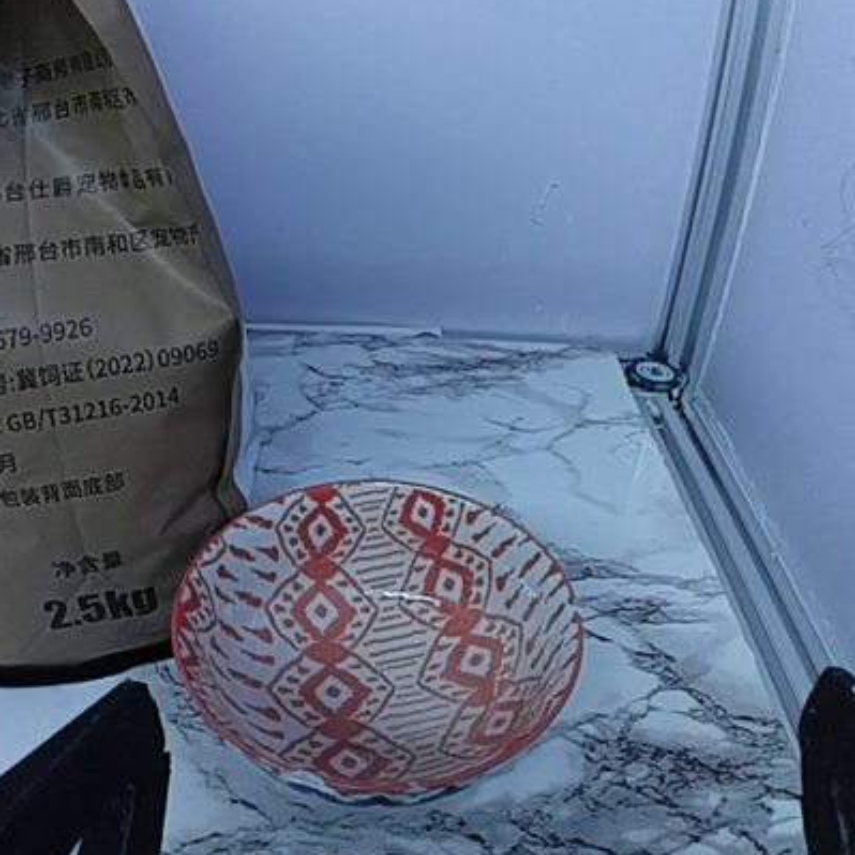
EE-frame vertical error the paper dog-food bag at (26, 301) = up 1.1 inches
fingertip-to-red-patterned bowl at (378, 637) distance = 6.5 inches
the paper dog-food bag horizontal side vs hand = left
